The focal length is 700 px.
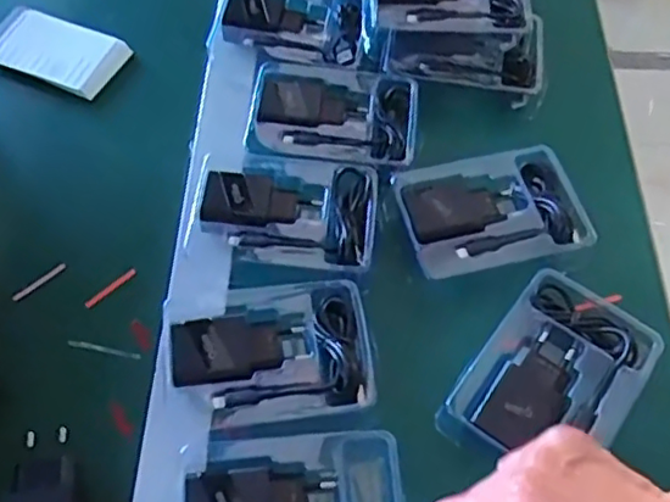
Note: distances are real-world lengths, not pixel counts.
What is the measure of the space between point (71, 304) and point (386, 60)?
0.295 metres

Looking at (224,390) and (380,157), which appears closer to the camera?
(224,390)

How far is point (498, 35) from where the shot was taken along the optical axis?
0.547 meters

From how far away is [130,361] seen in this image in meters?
0.451

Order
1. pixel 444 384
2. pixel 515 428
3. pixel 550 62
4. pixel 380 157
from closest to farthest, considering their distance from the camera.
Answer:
pixel 515 428, pixel 444 384, pixel 380 157, pixel 550 62

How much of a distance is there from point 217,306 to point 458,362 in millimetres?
158

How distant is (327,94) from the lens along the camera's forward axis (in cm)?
53.2

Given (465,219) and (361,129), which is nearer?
(465,219)

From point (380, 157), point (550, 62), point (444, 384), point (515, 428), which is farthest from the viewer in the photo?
point (550, 62)

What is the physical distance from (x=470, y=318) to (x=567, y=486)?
0.645 feet

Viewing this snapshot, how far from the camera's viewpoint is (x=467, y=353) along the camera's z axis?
45.4cm

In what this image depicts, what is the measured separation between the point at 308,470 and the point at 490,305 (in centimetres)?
16.2

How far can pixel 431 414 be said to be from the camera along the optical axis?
43.2 centimetres

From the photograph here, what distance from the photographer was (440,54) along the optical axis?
54.3 centimetres

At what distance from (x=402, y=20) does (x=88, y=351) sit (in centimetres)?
32.9

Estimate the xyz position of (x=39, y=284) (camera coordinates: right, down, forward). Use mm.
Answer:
(-202, 23, 482)

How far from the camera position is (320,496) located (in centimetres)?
39.5

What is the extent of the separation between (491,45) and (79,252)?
1.150 feet

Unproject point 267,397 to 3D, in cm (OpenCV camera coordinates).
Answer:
(-3.9, 8.5, 40.6)

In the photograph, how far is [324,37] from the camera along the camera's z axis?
22.23 inches

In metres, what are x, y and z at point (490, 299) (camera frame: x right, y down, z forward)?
(0.102, 0.032, 0.464)

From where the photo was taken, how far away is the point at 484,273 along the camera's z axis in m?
0.463

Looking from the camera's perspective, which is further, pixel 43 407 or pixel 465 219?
pixel 465 219
